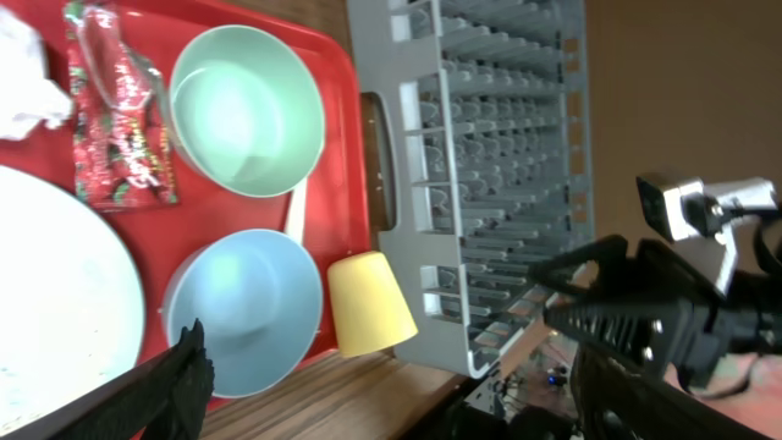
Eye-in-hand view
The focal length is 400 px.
<question>To push the red tray @ x=164, y=232 off the nearer of the photo's left and right edges, which side of it do I poke, left or right?</question>
<answer>right</answer>
<question>If this photo were printed on thin paper and viewed from the back against a light, which side would the white tissue @ x=33, y=102 be on, left or right?</question>
<answer>right</answer>
<question>Suppose the image were accidentally flipped top-to-bottom. On which side of centre would the red tray @ x=164, y=232 then be, right or left?</question>
<answer>left</answer>
